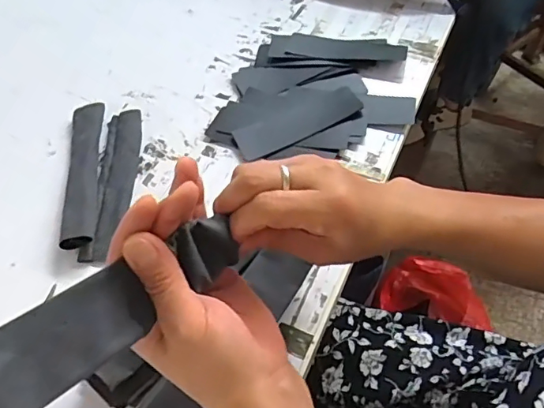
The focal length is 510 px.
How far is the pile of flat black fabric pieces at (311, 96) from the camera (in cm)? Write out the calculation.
Edges: (205, 130), (416, 109)
True span ~ 25.1 cm
Span in pixels = sqrt((416 - 205)**2 + (130 - 109)**2) = 212 px
Depth = focal length * true span / span in pixels = 510 * 25.1 / 212 = 60.4 cm
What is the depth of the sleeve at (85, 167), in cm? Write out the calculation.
Edges: (91, 103), (76, 249)
True span ~ 15.4 cm
Span in pixels = sqrt((91 - 76)**2 + (249 - 103)**2) = 147 px
Depth = focal length * true span / span in pixels = 510 * 15.4 / 147 = 53.4 cm
